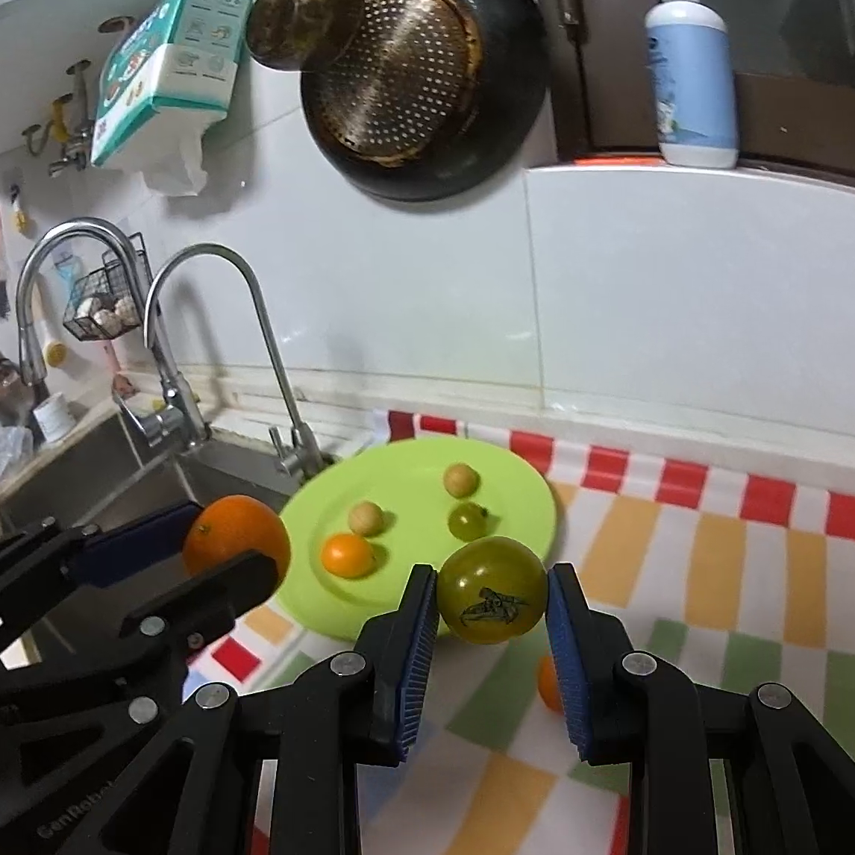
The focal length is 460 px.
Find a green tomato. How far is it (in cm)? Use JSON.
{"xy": [491, 590], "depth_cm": 10.8}
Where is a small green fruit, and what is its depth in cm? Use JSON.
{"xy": [468, 521], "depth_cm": 31.5}
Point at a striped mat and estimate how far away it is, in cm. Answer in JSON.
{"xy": [821, 597], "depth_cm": 24.0}
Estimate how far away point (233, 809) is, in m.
0.05
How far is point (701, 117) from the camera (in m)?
0.22
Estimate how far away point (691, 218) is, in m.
0.26
